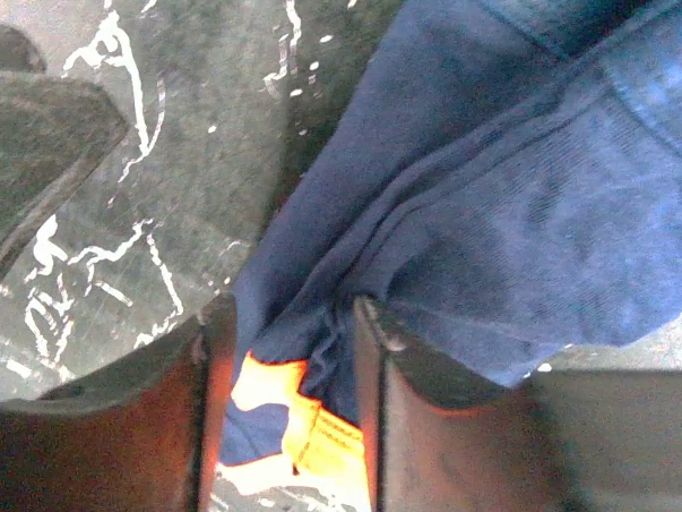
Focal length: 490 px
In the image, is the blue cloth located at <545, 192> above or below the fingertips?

Above

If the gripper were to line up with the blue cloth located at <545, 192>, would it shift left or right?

Right

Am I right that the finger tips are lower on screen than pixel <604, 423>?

No

